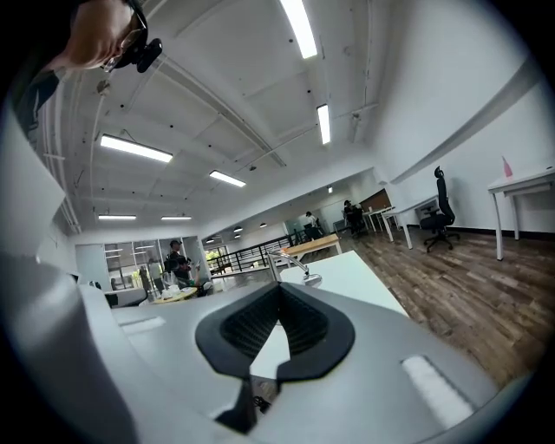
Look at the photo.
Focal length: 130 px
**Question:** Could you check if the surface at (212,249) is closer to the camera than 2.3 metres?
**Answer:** no

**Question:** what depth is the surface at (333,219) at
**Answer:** 5.01 metres

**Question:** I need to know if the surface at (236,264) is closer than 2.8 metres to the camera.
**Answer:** no

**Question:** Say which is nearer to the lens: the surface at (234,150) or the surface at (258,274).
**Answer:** the surface at (234,150)

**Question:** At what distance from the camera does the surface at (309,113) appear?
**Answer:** 2.38 metres

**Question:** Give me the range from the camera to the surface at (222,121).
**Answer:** 2.14 metres

